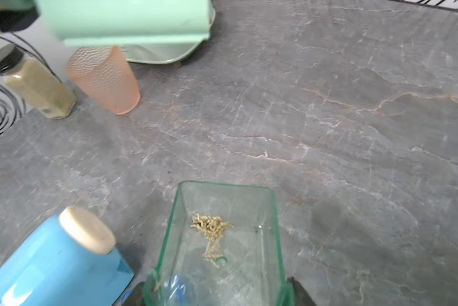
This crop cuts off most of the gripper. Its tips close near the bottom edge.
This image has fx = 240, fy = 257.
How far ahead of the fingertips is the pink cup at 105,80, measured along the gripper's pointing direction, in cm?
24.5
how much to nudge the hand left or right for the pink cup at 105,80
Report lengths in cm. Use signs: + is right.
-14.5
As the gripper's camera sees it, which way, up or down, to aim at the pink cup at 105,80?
up
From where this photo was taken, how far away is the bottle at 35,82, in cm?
34.6
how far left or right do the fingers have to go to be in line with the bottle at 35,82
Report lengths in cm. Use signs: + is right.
-26.9
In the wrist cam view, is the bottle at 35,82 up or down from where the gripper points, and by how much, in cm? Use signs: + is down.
-2.5
